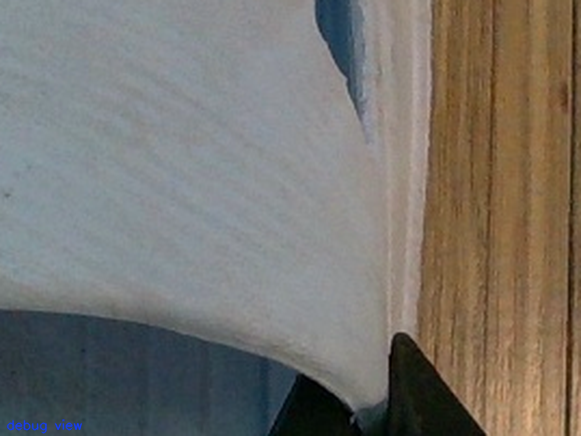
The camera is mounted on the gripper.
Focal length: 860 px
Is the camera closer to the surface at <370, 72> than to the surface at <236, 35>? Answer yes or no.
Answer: No
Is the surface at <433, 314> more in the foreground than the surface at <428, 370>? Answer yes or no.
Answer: No
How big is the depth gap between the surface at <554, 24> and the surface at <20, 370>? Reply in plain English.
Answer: Something like 4.0 cm.
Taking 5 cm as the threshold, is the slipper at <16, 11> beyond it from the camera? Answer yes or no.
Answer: Yes
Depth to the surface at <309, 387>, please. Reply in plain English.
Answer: Close to 8.0 cm.
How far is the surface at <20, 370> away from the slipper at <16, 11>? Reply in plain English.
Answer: 7.3 cm
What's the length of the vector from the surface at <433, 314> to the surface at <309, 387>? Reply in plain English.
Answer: They're about 8.8 cm apart.
